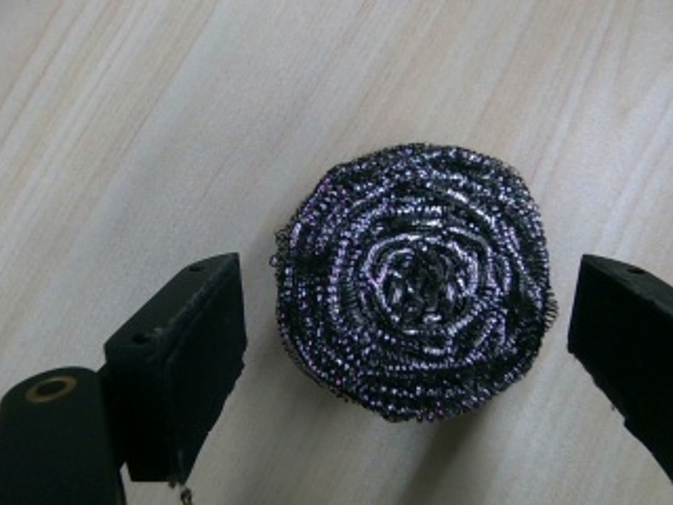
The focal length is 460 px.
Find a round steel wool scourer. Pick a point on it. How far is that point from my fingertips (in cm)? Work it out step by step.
Where the fingertips would meet: pixel (407, 283), depth ≈ 11.4 cm
Round steel wool scourer: pixel (419, 306), depth ≈ 8.4 cm
Forward = object depth - fingertip depth = 8.4 - 11.4 = -3.0 cm
Right of the fingertips ≈ 0.0 cm
Down from the fingertips ≈ 0.2 cm
Distance = √(forward² + right² + down²) = √((-3.0)² + 0.0² + 0.2²) = 3.0 cm
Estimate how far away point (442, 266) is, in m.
0.09
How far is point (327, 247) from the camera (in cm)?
8.9
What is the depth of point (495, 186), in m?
0.09
